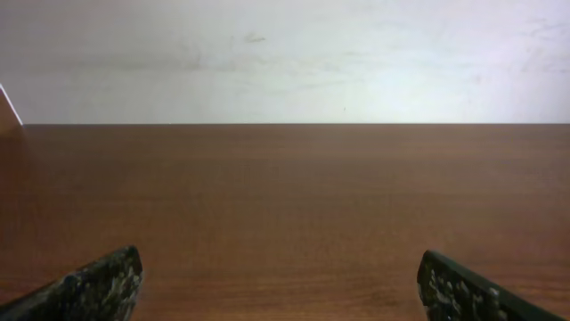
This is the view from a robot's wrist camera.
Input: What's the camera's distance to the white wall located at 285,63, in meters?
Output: 0.568 m
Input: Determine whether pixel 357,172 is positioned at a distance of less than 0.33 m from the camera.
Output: nope
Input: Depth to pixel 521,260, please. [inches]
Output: 12.2 in
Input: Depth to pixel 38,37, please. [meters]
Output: 0.537 m
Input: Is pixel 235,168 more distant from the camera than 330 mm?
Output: yep
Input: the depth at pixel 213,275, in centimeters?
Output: 29.3 cm
